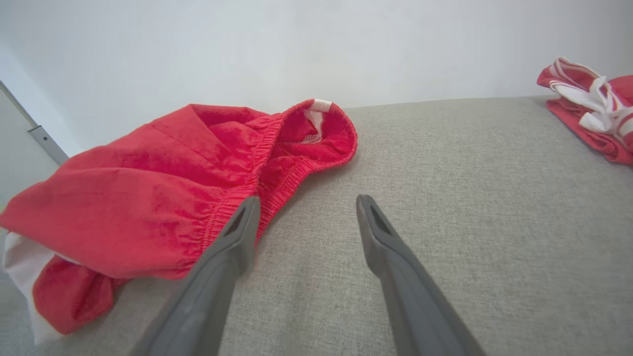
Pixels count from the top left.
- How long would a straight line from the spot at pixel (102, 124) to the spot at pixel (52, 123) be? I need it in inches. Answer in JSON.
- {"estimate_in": 11.4}
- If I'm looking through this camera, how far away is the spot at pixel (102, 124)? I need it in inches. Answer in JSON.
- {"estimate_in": 31.3}
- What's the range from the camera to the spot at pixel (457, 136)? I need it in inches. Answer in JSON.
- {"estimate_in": 9.7}
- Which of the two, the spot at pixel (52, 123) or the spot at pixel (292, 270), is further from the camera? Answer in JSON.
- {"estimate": "spot at pixel (52, 123)"}
